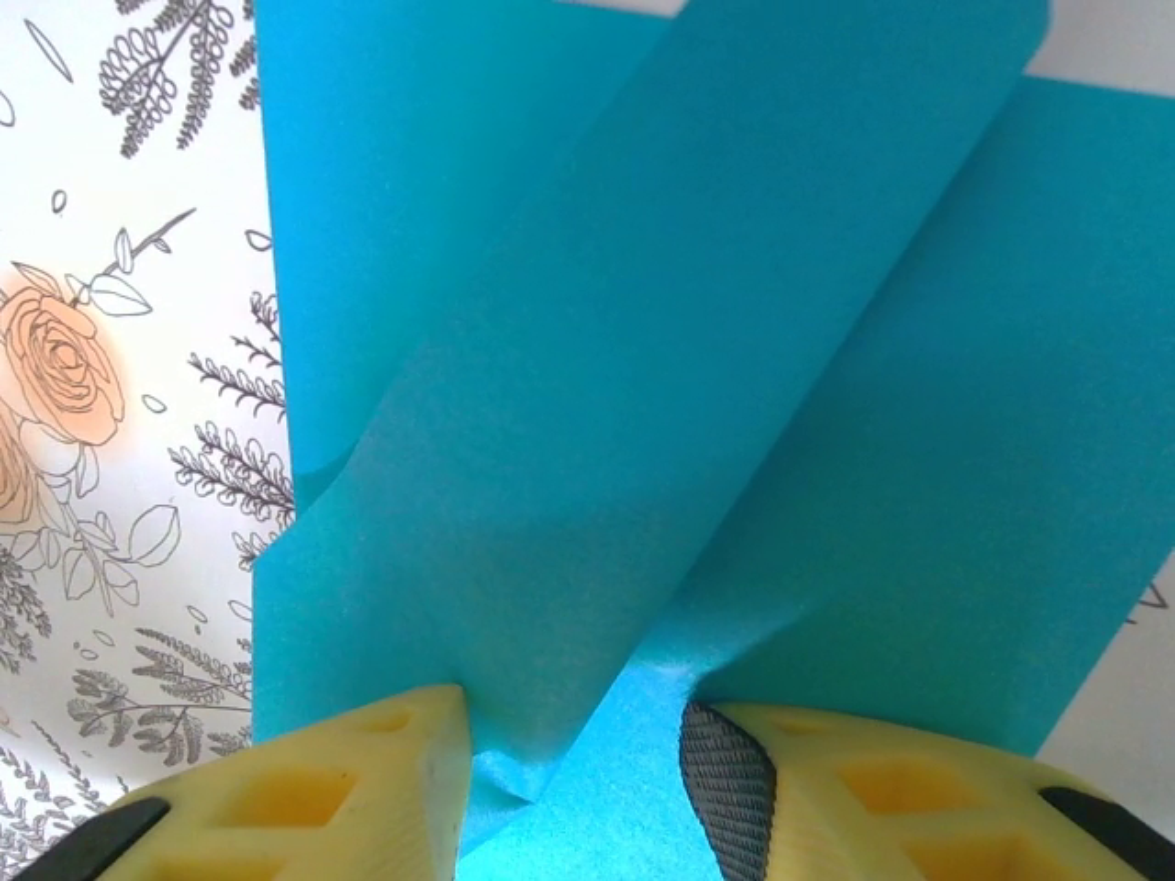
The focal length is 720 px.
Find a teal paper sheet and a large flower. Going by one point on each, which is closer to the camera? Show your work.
Teal paper sheet: at (553, 457), depth ≈ 7.4 cm
Large flower: at (59, 384), depth ≈ 11.5 cm
Depths: 7.4 < 11.5
Closer: teal paper sheet
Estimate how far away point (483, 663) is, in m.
0.087
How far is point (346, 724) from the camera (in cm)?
7.7
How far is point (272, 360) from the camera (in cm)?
9.4
